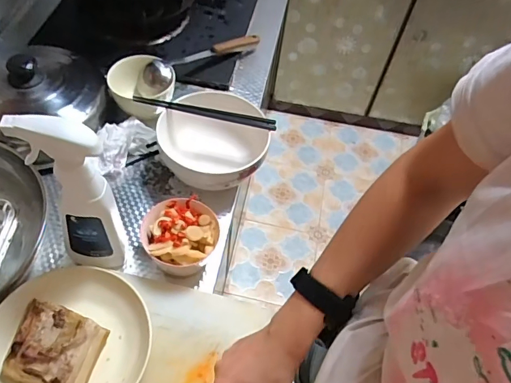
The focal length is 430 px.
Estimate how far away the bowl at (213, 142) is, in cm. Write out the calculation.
Opposite edges: (155, 133), (272, 134)
True span ≈ 19.3 cm
Span in the image = √((272 − 155)² + (134 − 133)²) = 117 px
Depth = focal length × true span / span in the image = 430 × 19.3 / 117 = 70.9 cm
